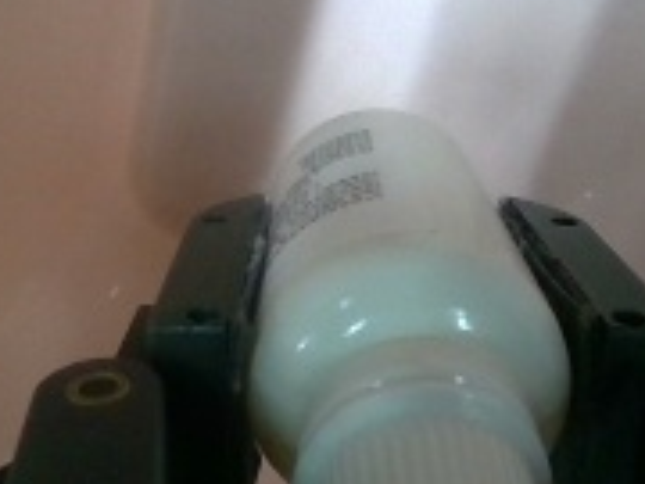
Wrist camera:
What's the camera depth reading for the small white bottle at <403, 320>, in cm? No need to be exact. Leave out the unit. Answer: 8
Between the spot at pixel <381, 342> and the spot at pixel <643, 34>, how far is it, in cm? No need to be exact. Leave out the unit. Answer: 13
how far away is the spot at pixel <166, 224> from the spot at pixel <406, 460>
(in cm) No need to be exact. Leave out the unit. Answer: 14
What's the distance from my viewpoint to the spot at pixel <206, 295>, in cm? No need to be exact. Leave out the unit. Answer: 8
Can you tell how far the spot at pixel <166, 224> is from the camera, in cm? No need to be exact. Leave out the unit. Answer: 20
